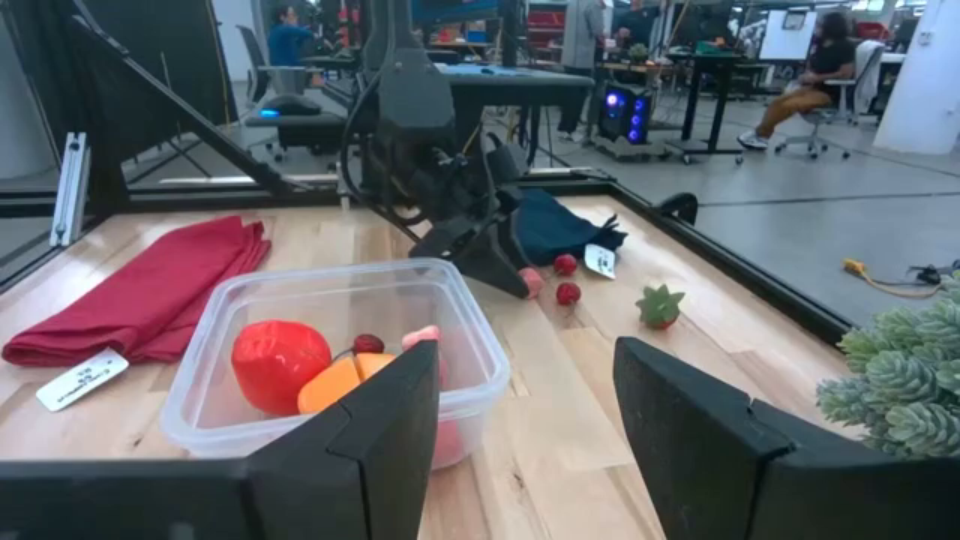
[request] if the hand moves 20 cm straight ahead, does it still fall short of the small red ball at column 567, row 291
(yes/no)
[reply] yes
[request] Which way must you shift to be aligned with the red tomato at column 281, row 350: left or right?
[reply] left
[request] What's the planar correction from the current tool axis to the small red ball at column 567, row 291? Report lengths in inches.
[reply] right 2.8 in and down 4.9 in
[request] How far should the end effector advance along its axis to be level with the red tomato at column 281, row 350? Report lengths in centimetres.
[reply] 16.5 cm
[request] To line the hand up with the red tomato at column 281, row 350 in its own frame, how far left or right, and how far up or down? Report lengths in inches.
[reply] left 5.3 in and down 3.7 in
